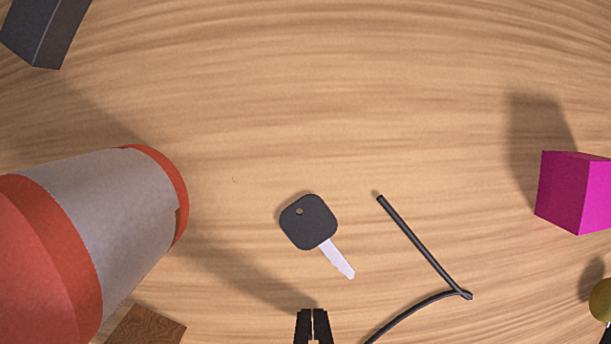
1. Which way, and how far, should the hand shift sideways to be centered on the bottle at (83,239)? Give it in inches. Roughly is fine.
left: 3 inches
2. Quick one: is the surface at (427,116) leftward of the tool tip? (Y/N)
N
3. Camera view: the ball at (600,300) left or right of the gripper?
right
